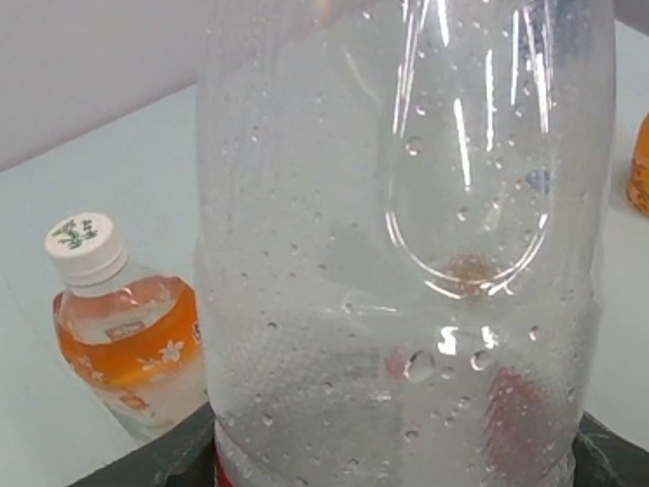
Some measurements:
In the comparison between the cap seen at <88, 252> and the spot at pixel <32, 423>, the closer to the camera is the cap seen at <88, 252>.
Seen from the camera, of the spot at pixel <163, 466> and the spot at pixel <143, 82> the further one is the spot at pixel <143, 82>.
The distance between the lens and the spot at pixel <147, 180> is 27 in.
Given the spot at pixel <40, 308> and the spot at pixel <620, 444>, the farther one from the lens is the spot at pixel <40, 308>.
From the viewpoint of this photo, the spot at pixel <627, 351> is 19 in away.
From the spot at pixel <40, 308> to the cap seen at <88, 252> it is 13 in.
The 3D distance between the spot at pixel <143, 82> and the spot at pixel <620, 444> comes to 28 in.
